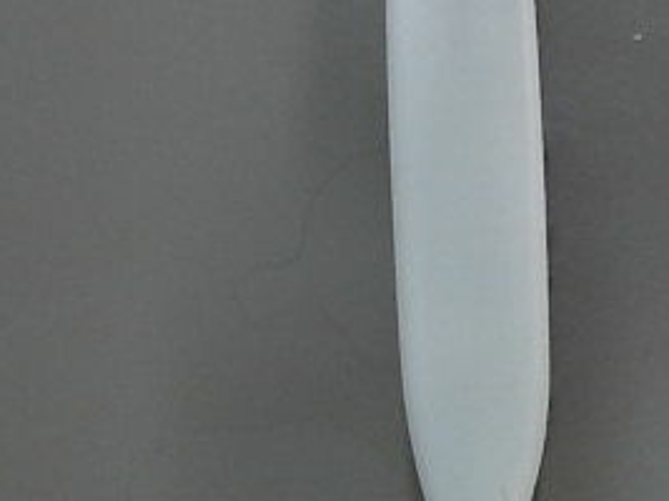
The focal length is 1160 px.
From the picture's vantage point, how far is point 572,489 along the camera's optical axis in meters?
0.343

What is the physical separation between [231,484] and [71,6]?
155 millimetres

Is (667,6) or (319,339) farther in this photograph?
(319,339)

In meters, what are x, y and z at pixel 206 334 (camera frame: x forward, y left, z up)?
(0.366, 0.038, -0.025)

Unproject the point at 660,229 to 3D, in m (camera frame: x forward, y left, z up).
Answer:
(0.335, -0.096, 0.006)

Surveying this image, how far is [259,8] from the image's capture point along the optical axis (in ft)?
1.180

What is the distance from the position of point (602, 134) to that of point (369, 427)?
0.371ft

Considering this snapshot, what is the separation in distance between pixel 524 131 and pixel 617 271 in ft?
0.223

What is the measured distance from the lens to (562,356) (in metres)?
0.343

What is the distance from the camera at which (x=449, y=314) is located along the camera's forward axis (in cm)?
29.5

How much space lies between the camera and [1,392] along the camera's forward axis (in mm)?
381

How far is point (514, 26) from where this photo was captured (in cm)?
29.2

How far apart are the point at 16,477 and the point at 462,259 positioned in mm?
169

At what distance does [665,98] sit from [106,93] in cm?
17.1

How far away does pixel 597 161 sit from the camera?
338 millimetres

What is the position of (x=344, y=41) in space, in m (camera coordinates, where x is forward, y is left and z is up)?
(0.354, -0.003, 0.064)

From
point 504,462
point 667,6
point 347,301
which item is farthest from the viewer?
point 347,301

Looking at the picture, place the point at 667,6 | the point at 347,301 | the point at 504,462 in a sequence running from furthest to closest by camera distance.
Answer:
the point at 347,301
the point at 667,6
the point at 504,462

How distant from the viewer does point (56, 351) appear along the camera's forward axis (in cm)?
37.7

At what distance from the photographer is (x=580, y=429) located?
0.342 m

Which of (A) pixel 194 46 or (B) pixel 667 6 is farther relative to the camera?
(A) pixel 194 46

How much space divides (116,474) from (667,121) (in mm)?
200
